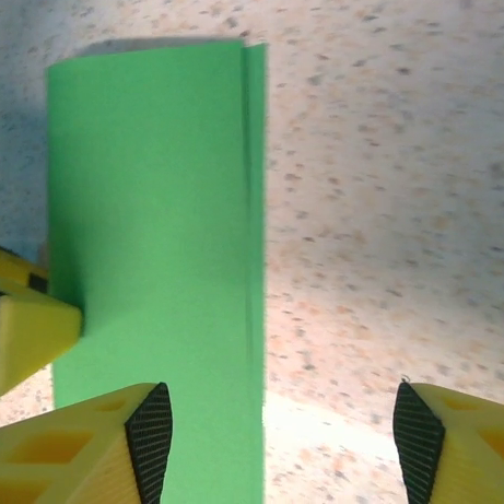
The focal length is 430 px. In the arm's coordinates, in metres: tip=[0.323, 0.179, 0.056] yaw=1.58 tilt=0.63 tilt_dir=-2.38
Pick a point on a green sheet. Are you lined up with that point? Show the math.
Green sheet: at (156, 131)
Spot straight below the gripper: (349, 352)
Error right in the image: about -0.071 m
Error up in the image: about 0.077 m
Image right, in the arm's axes = (cos(yaw), sin(yaw)) = (cos(1.58), sin(1.58)) = (-0.009, 1.000)
Image up, in the arm's axes = (-sin(yaw), cos(yaw)) = (-1.000, -0.009)
Move = error right * image right + error up * image up = -0.071 * (-0.009, 1.000) + 0.077 * (-1.000, -0.009) = (-0.076, -0.072) m
New position = tip + move = (0.323, 0.179) + (-0.076, -0.072) = (0.247, 0.107) m
Length of the move = sqrt((-0.076)^2 + (-0.072)^2) = 0.105 m
Lined up (within 0.02 m)? 0.105 >= 0.02, so no
